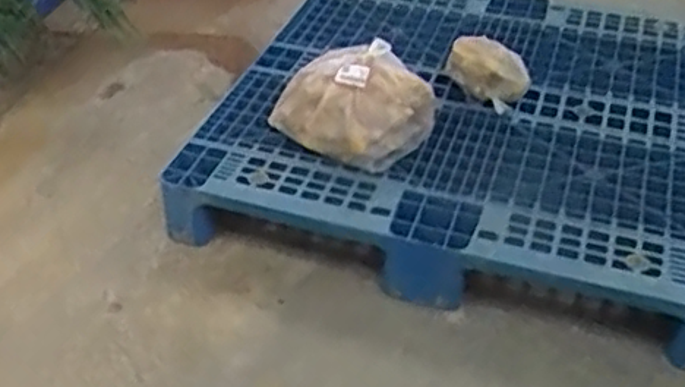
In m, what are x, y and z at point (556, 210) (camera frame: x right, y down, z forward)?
(0.402, 0.032, 1.655)

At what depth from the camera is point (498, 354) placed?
1576 mm

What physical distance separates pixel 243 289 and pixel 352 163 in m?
0.33

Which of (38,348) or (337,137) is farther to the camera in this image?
(337,137)

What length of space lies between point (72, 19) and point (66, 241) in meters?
0.90

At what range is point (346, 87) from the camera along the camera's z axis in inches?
67.96

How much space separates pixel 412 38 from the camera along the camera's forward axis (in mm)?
2206

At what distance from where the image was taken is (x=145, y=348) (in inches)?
61.18

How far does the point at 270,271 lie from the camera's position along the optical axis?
5.644 ft

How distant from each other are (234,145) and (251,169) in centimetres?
8.5

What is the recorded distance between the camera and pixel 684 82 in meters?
2.02

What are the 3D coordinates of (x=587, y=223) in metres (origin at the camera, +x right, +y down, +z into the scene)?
(0.452, 0.056, 1.630)

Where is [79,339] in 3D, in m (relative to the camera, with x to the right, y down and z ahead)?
(-0.490, 0.272, 1.586)

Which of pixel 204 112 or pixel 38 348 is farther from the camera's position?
pixel 204 112

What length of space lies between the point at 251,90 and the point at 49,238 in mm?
568

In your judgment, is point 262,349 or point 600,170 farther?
point 600,170

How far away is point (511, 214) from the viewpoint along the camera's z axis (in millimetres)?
1647

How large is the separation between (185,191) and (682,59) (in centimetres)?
121.4

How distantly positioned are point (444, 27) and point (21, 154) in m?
1.10

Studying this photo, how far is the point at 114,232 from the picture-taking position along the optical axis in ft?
5.97

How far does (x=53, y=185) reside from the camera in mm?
1965

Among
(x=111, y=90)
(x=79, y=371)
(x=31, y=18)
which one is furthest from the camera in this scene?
(x=111, y=90)

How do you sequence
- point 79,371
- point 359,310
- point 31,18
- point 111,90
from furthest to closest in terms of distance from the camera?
point 111,90 → point 31,18 → point 359,310 → point 79,371
